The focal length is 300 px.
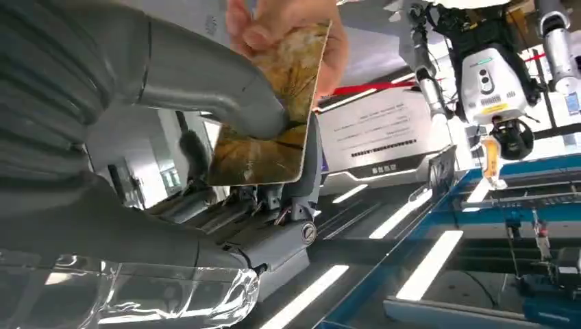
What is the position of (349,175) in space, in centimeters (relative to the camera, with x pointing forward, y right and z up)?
(690.9, 136.5, -21.1)

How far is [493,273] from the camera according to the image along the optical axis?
2.73m

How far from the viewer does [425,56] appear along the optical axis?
169.8 centimetres

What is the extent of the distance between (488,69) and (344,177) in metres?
5.53

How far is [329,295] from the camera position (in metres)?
2.57

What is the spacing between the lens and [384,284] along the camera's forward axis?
2581 mm

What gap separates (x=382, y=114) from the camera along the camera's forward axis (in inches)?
248.17

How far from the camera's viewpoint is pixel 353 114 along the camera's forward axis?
6.60 metres

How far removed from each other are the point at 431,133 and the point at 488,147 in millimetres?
4745

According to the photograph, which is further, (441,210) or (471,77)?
(441,210)

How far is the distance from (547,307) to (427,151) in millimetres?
4897

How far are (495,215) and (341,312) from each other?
8.563 ft

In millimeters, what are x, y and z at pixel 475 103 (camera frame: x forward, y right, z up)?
(1592, 1000, 345)

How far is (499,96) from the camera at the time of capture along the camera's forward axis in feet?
4.96

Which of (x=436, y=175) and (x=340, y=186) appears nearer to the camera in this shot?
(x=436, y=175)

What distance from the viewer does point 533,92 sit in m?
1.46

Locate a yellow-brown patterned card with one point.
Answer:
[267, 161]

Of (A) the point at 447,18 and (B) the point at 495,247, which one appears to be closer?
(A) the point at 447,18
